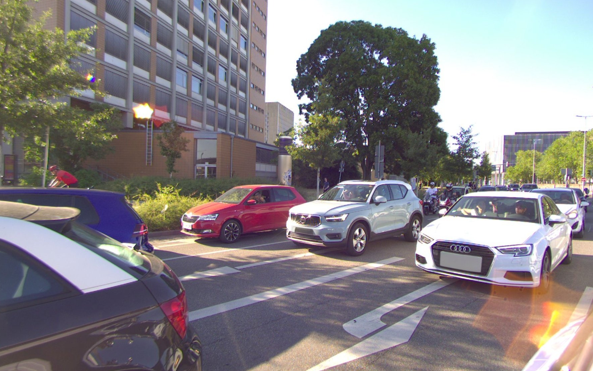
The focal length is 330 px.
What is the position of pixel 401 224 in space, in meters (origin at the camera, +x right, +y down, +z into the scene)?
(2.64, 0.94, 8.48)

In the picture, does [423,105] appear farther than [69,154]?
Yes

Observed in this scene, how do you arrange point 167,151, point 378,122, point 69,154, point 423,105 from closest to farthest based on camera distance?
point 167,151
point 69,154
point 423,105
point 378,122

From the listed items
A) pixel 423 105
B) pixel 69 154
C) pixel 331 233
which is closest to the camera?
pixel 331 233

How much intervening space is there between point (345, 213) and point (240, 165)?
23.9m

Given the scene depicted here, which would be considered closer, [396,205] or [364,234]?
[364,234]

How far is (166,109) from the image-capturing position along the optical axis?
38453mm

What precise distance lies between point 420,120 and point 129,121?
96.8ft

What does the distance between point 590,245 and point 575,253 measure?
6.32 feet

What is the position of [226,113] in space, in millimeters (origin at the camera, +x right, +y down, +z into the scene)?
(-11055, -10912, 51813)

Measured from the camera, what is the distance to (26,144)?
22.6m

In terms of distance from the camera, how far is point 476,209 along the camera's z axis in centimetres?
670

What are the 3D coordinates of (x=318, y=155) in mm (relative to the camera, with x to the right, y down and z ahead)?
(1025, -1309, 15152)

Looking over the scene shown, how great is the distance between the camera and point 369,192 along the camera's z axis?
778 centimetres

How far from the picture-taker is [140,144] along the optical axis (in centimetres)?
2841

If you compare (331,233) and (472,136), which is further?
(472,136)

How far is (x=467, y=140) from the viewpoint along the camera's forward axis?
3319 cm

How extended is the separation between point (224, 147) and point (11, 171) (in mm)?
15400

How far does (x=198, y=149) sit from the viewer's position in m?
28.3

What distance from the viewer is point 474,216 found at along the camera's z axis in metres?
5.67

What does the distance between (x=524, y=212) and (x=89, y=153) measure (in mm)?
27570

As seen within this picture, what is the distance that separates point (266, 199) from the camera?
975 cm

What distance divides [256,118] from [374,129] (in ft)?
114
